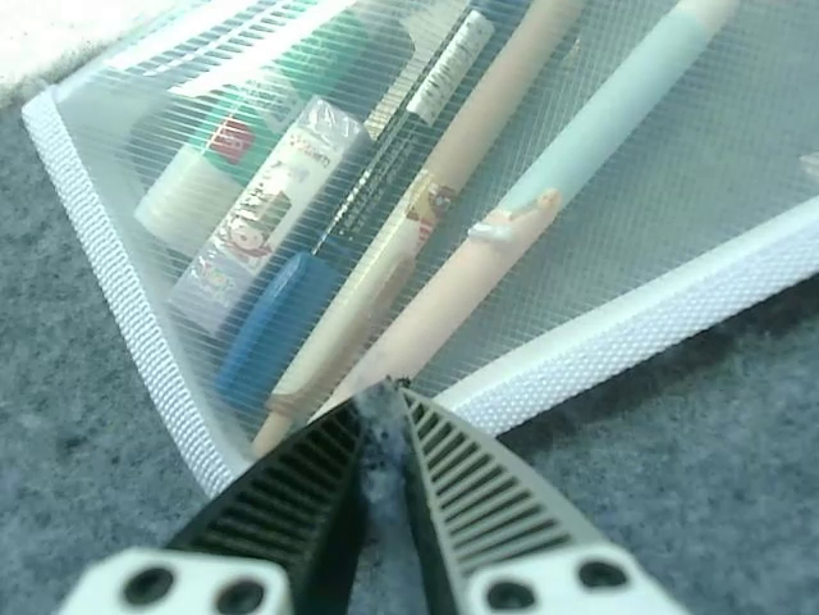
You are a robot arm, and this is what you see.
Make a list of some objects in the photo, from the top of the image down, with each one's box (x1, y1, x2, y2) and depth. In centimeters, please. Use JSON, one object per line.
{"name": "transparent mesh pouch", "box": [24, 0, 819, 493], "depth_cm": 14.0}
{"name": "beige pen", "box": [253, 0, 585, 455], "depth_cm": 14.1}
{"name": "green glue stick", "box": [134, 0, 398, 258], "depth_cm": 14.9}
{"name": "blue marker pen", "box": [216, 0, 529, 409], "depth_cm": 14.4}

